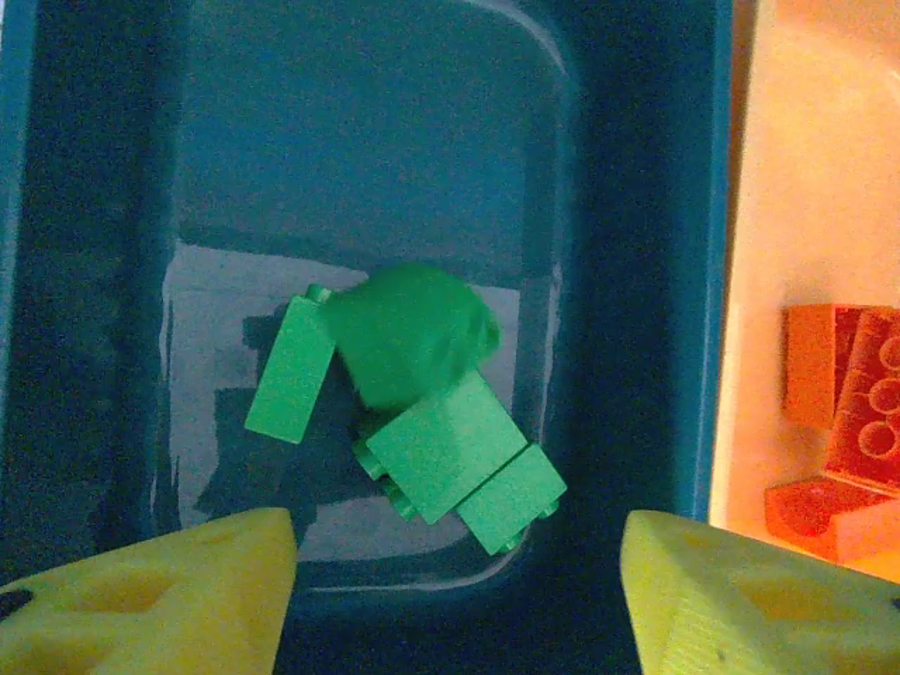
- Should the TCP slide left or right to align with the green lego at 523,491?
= right
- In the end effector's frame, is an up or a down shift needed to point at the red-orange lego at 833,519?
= down
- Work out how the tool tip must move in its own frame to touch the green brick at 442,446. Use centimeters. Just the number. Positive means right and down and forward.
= (-0.5, 2.7, 5.9)
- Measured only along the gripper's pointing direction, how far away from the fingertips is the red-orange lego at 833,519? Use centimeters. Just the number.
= 8.3
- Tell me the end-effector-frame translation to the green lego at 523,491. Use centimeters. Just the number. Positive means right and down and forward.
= (2.0, 4.3, 5.9)
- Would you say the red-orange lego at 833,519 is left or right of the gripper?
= right
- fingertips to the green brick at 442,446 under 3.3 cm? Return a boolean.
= False
